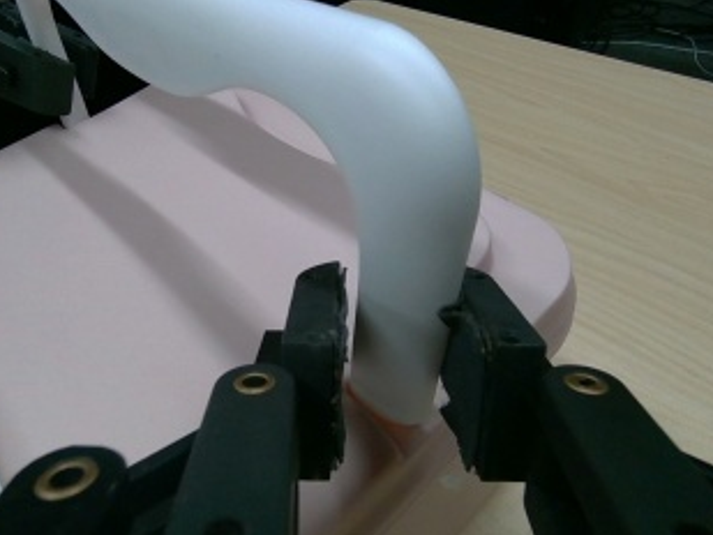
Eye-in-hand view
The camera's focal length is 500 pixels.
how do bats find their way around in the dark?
many bats make high-pitched sounds and listen for the echoes.
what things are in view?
a curved white handle, a smooth pink object, a wooden tabletop, black gripper fingers and some cables
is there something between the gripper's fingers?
yes, there is
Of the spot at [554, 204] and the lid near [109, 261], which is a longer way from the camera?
the spot at [554, 204]
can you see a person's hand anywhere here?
no, no hand in view
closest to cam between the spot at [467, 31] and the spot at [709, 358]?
the spot at [709, 358]
